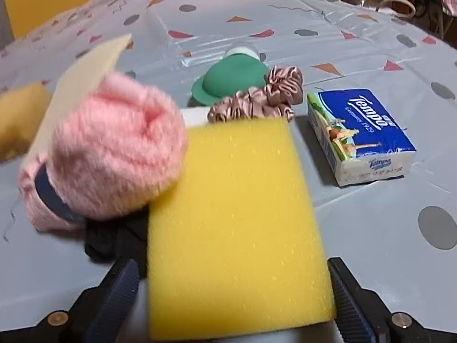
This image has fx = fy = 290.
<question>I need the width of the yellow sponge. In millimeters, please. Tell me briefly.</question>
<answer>It's about 67 millimeters across.</answer>
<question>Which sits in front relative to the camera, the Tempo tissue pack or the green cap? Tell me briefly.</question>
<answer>The Tempo tissue pack sits closer.</answer>
